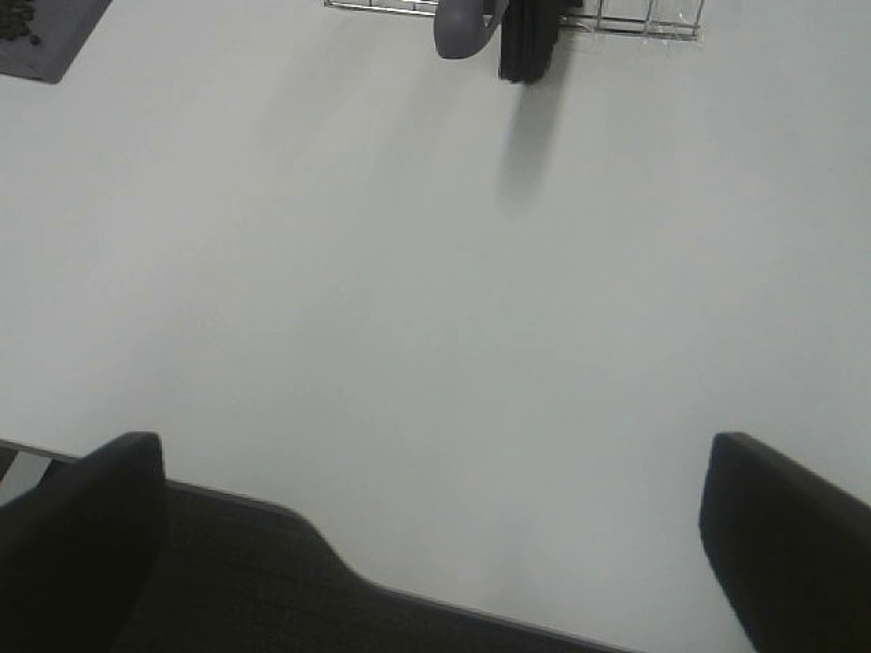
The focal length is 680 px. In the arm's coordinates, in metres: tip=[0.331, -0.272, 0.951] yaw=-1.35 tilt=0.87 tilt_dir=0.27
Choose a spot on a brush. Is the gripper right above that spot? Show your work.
Brush: pixel (526, 34)
Going straight down, the gripper lands at: (452, 603)
Offset right in the image ≈ 0.060 m
Offset up in the image ≈ 0.368 m
Image right, in the arm's axes = (cos(yaw), sin(yaw)) = (cos(-1.35), sin(-1.35)) = (0.219, -0.976)
Image up, in the arm's axes = (-sin(yaw), cos(yaw)) = (0.976, 0.219)
Move = offset right × image right + offset up × image up = 0.060 × (0.219, -0.976) + 0.368 × (0.976, 0.219) = (0.372, 0.022) m
New position = tip + move = (0.331, -0.272) + (0.372, 0.022) = (0.703, -0.250) m
Distance to move = √(0.372² + 0.022²) = 0.373 m
Lined up (within 0.02 m)? 0.373 ≥ 0.02, so no
